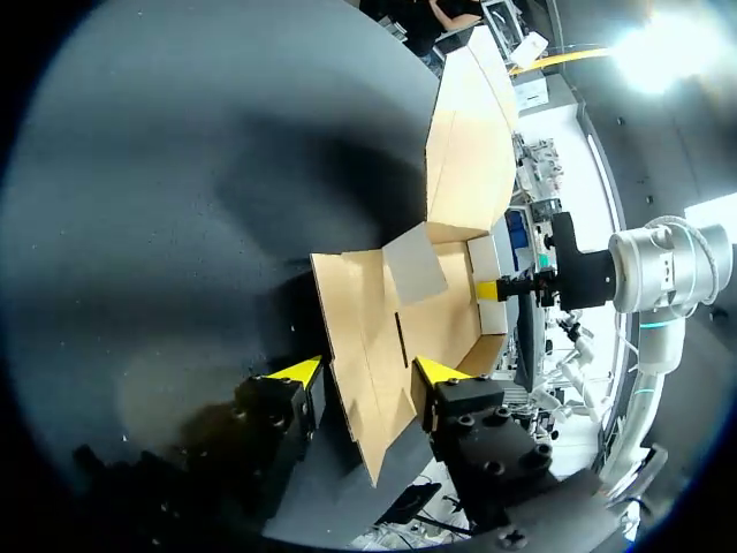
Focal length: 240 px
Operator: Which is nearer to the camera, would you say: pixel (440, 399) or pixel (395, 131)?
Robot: pixel (440, 399)
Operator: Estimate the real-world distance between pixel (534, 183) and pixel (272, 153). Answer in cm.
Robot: 501.3
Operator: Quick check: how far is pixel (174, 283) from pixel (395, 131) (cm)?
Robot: 23.4
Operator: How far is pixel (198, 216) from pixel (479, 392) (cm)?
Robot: 12.8
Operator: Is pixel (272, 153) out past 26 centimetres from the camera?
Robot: no
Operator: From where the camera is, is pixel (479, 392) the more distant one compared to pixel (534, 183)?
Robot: no
